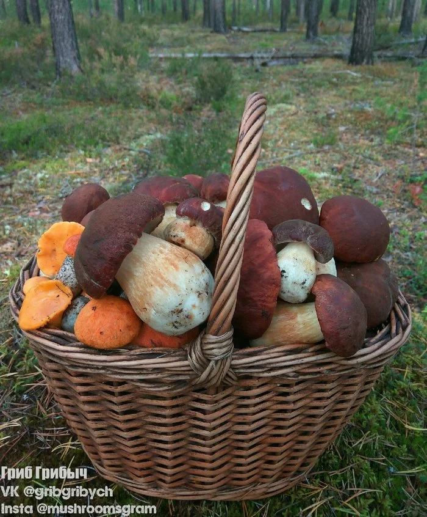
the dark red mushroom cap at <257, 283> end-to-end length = 11.5cm
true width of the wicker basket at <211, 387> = 38.6cm
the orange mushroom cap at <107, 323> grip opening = 6.3cm
